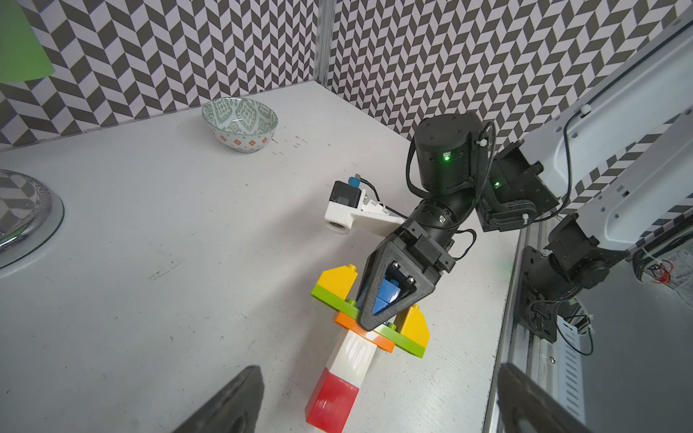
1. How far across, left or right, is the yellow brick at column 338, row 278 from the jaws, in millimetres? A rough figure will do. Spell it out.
left twenty-five millimetres
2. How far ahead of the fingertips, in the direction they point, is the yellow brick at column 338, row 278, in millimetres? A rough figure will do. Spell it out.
one hundred twenty-eight millimetres
